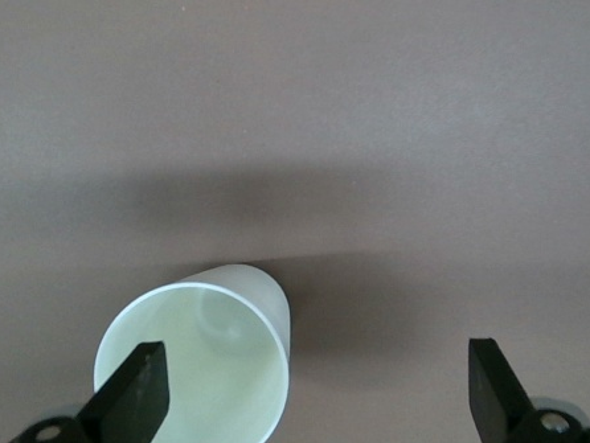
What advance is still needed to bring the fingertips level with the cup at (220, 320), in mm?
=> Only counting the approach direction, the cup at (220, 320) is forward of the fingertip plane by 111 mm.
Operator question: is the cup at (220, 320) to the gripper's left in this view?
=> yep
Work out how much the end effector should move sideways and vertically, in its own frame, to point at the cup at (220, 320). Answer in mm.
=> The alignment correction needed for the cup at (220, 320) in the gripper frame is 59 mm left and 40 mm down.
